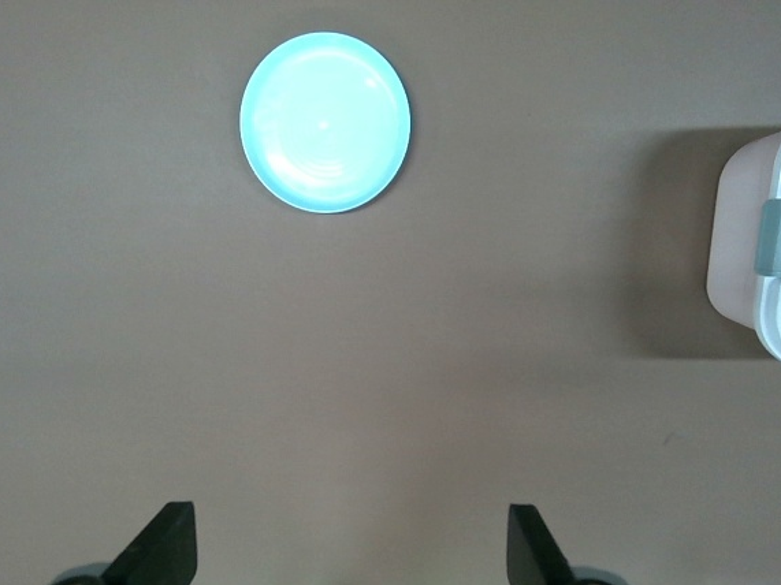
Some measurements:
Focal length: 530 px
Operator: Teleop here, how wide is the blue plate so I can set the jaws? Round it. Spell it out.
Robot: eighteen centimetres
